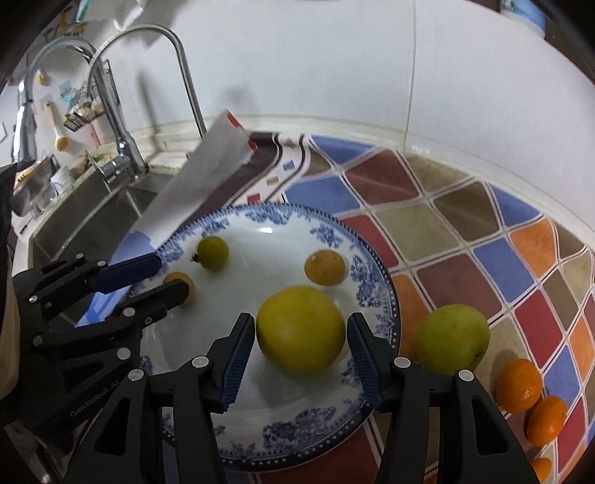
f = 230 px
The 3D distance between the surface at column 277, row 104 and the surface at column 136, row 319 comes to 12 in.
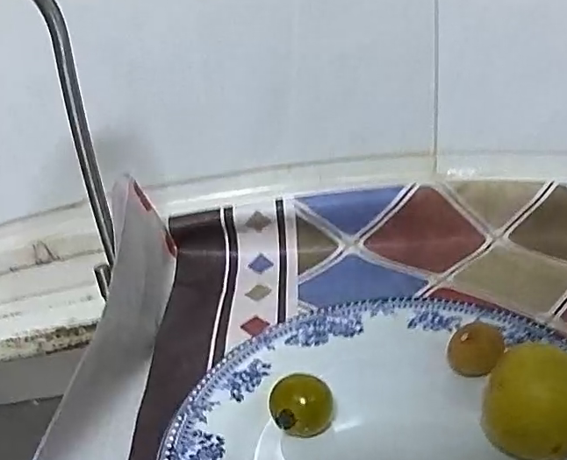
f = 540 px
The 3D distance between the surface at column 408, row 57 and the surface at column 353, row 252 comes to 6 in.
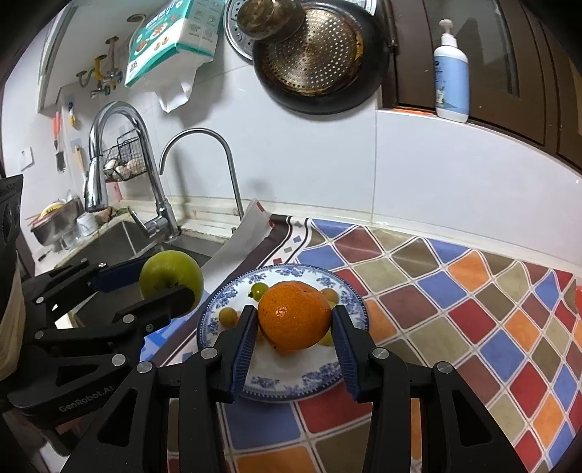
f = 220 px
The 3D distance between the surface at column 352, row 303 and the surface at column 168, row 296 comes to 9 in.
